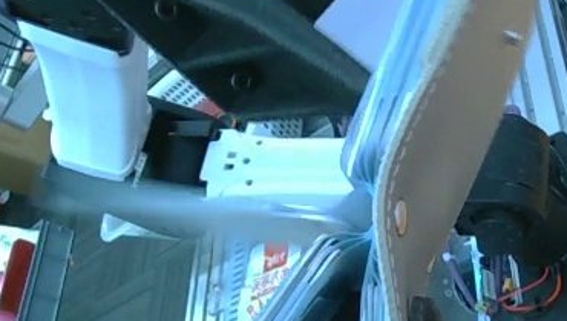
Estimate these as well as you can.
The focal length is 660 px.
Please tell me the depth of pixel (x=57, y=140) as seen from the camera.
Answer:
49.4 centimeters, roughly.
What's the distance from my viewpoint to pixel (x=180, y=298)?
Answer:
Roughly 258.9 centimeters from the viewpoint.
How far into the scene is pixel (x=485, y=215), counting from the camera?
Answer:
I'd estimate 43.6 centimeters.
Pixel (x=485, y=298) is how far from pixel (x=57, y=140)?
Answer:
Roughly 35.3 centimeters.
Please tell me the depth of pixel (x=480, y=212) as seen from the camera.
Answer:
Its depth is about 43.9 centimeters.
